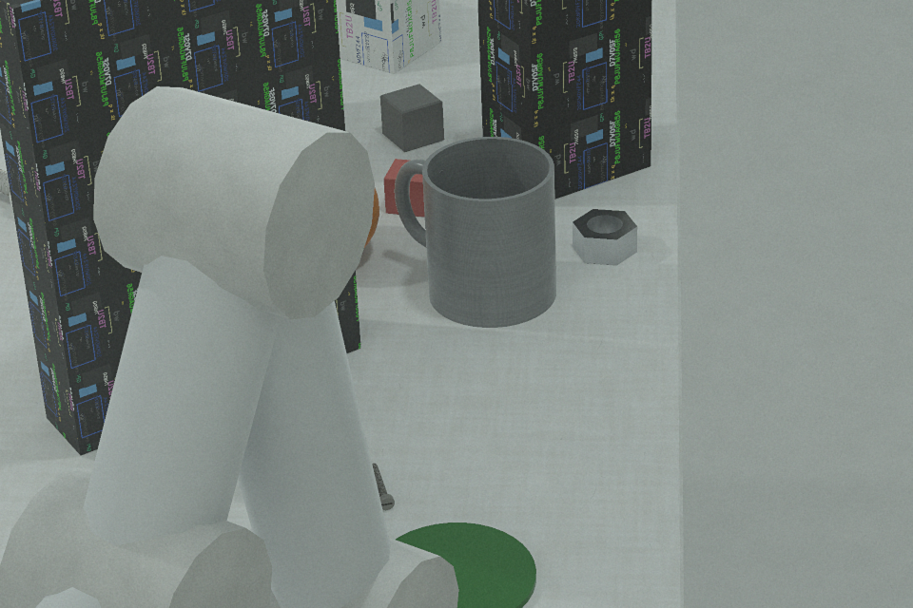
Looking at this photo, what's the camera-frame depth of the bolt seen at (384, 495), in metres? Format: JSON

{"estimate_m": 1.38}

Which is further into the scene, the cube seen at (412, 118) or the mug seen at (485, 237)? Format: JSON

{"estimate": "cube"}

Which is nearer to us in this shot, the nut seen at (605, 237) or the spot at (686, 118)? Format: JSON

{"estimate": "nut seen at (605, 237)"}

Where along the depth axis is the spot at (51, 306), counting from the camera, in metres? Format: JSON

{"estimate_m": 1.39}

